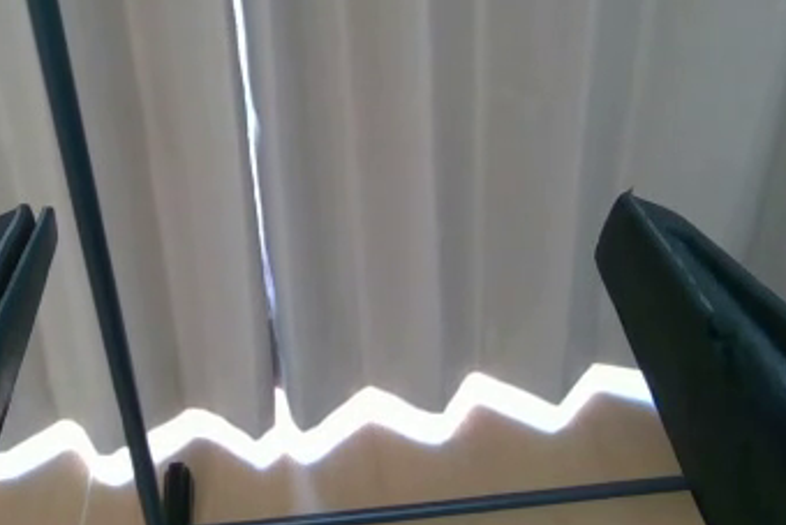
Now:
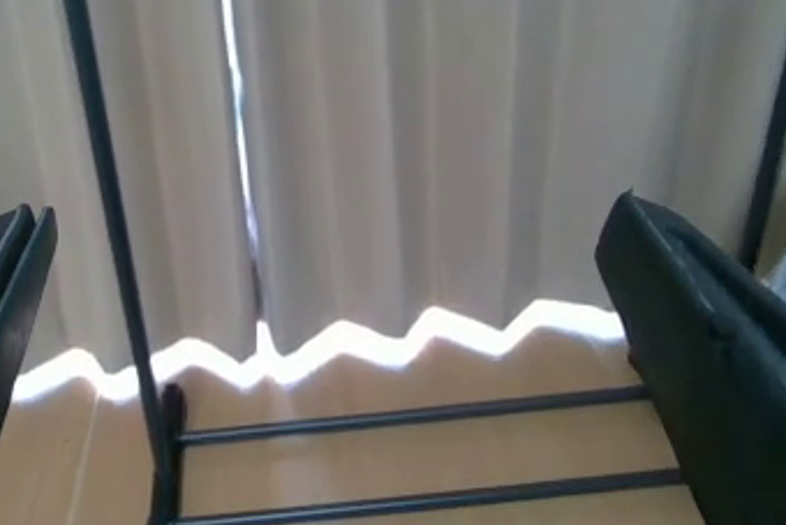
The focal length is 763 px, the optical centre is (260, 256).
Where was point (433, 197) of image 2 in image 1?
[480, 250]
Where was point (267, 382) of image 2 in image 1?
[285, 463]
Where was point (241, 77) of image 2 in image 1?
[256, 113]
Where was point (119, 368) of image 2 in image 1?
[111, 447]
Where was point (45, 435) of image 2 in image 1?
[30, 524]
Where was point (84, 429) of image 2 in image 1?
[75, 518]
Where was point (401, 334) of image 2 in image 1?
[439, 404]
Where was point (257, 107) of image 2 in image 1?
[276, 150]
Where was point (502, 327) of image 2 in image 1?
[559, 399]
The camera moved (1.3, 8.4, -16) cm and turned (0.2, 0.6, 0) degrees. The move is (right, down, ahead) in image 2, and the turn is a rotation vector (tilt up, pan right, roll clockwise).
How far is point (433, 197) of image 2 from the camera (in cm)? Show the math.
In image 1: (480, 250)
Lens distortion: small
Corrected for the turn = (480, 250) rotated by (-0.2, -0.6, 0) degrees = (471, 253)
Shift in y = 253 − 197 = 56 px
Pixels from centre = 253 − 256 = -3 px
Depth = (focal length × move down − pixels from centre × move ahead) ÷ shift = (763 × 8.4 − (-3) × (-16)) ÷ 56 = (6409.2 − 48) ÷ 56 = 6361.2 ÷ 56 = 113.6 cm
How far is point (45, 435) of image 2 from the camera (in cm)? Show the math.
In image 1: (30, 524)
Lens distortion: small
Corrected for the turn = (30, 524) rotated by (-0.2, -0.6, 0) degrees = (21, 528)
Shift in y = 528 − 435 = 93 px
Pixels from centre = 528 − 256 = 272 px
Depth = (focal length × move down − pixels from centre × move ahead) ÷ shift = (763 × 8.4 − 272 × (-16)) ÷ 93 = (6409.2 − (-4352)) ÷ 93 = 10761.2 ÷ 93 = 115.7 cm
